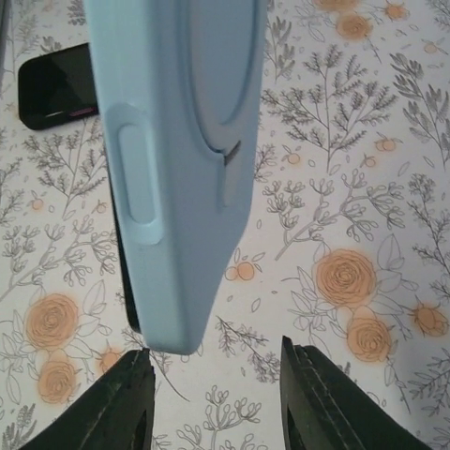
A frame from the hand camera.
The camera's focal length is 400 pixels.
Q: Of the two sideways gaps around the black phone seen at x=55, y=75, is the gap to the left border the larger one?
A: no
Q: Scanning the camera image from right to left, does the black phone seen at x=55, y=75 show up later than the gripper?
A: yes
